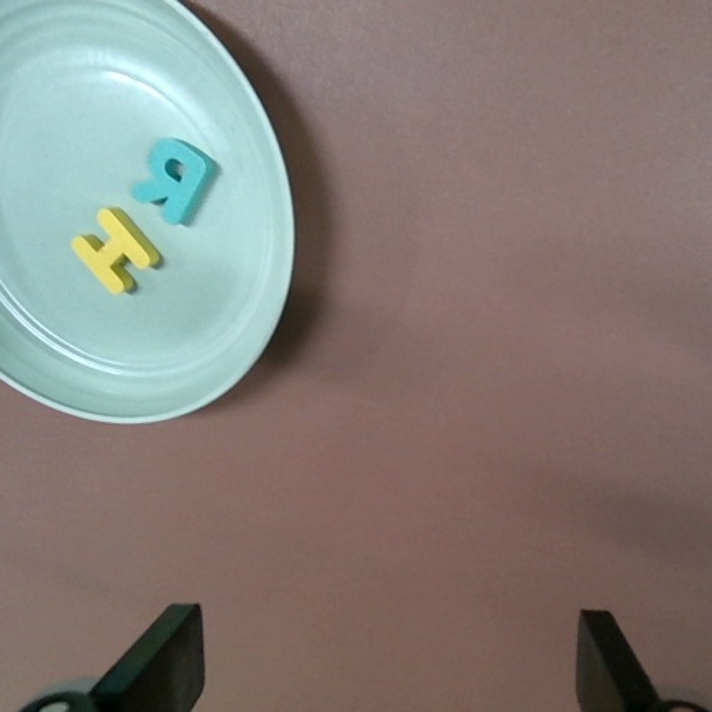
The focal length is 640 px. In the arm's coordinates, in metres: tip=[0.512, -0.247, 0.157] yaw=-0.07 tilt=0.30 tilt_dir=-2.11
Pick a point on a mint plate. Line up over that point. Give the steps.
Mint plate: pixel (51, 99)
Where the gripper would land: (454, 412)
Error right in the picture ≈ -0.182 m
Error up in the picture ≈ 0.148 m
Picture right, in the arm's axes = (cos(yaw), sin(yaw)) = (cos(-0.07), sin(-0.07)) = (0.998, -0.070)
Picture up, in the arm's axes = (-sin(yaw), cos(yaw)) = (0.070, 0.998)
Move = error right × picture right + error up × picture up = -0.182 × (0.998, -0.070) + 0.148 × (0.070, 0.998) = (-0.171, 0.160) m
New position = tip + move = (0.512, -0.247) + (-0.171, 0.160) = (0.341, -0.087) m
Distance to move = √((-0.171)² + 0.160²) = 0.234 m
Lined up before the move (within 0.02 m)? 0.234 ≥ 0.02, so no
